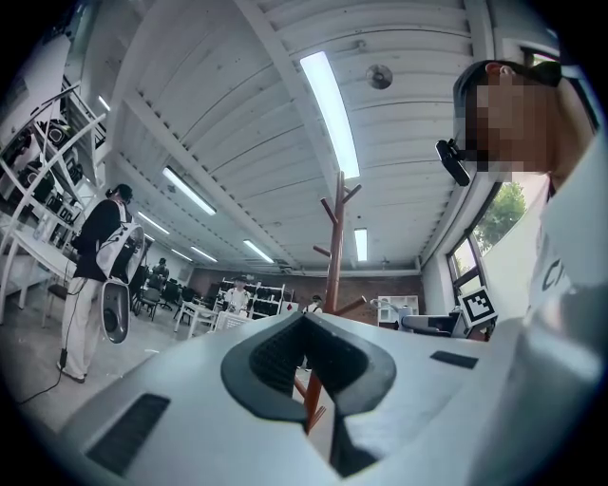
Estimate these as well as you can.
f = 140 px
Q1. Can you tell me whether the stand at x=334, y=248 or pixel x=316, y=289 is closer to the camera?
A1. The closer one is the stand at x=334, y=248.

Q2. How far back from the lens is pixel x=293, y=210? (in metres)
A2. Pixel x=293, y=210 sits about 2.733 metres away.

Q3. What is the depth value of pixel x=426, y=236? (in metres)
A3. 2.622 metres, roughly.

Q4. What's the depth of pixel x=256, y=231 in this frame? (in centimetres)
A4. Roughly 341.4 centimetres from the viewpoint.

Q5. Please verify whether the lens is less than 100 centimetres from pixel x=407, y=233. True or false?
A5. False.

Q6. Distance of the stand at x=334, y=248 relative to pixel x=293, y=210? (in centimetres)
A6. I'd say 242.4 centimetres.

